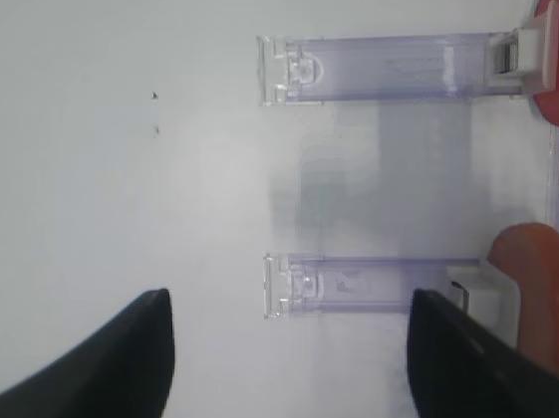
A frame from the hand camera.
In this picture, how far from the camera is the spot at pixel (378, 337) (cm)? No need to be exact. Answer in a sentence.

The spot at pixel (378, 337) has a depth from the camera of 30 centimeters.

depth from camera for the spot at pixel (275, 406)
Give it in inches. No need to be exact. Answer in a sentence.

Looking through the camera, the spot at pixel (275, 406) is about 12 inches away.

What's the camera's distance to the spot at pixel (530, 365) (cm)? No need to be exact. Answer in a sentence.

The camera is separated from the spot at pixel (530, 365) by 8 centimeters.

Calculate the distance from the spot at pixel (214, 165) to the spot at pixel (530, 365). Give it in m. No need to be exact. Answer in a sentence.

The distance of the spot at pixel (214, 165) from the spot at pixel (530, 365) is about 0.23 meters.

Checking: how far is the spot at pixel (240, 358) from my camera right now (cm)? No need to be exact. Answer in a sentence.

The z-distance from the camera to the spot at pixel (240, 358) is 31 centimeters.

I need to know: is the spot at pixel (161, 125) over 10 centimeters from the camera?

yes

